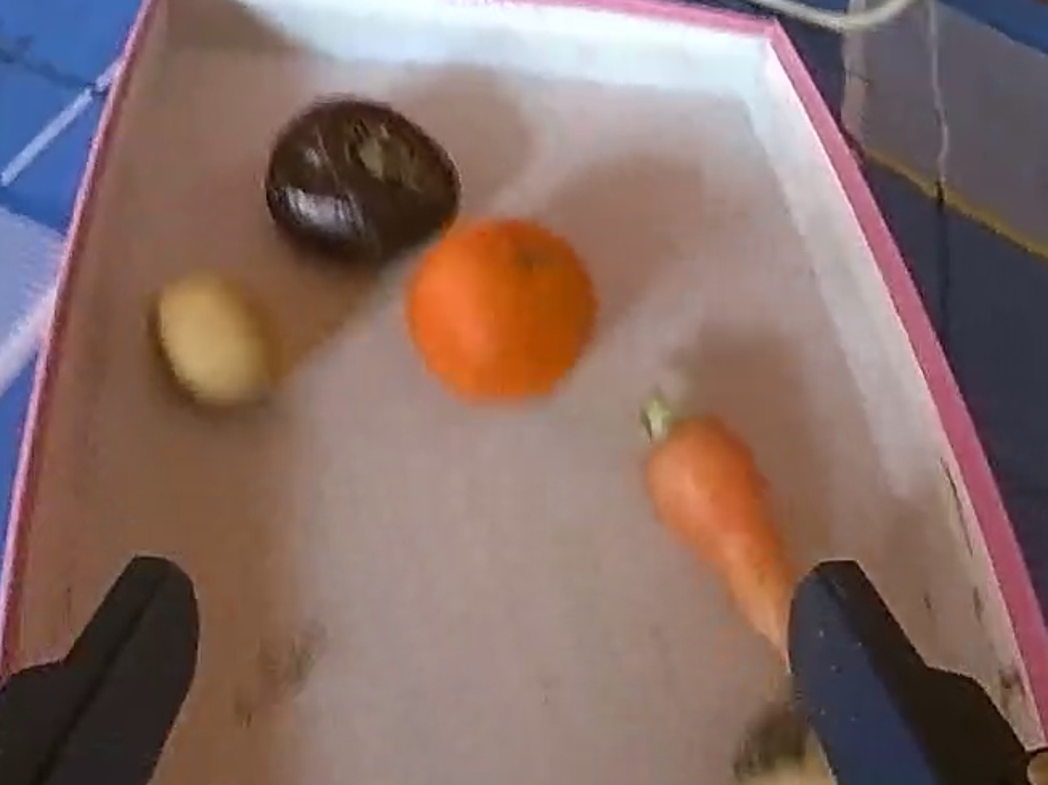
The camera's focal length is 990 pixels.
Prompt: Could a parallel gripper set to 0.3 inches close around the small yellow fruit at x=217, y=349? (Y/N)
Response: N

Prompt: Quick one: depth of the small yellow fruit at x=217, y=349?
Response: 18.3 centimetres

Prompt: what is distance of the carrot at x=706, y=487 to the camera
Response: 18.7 centimetres

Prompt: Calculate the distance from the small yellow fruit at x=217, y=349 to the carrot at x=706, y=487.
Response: 9.8 centimetres

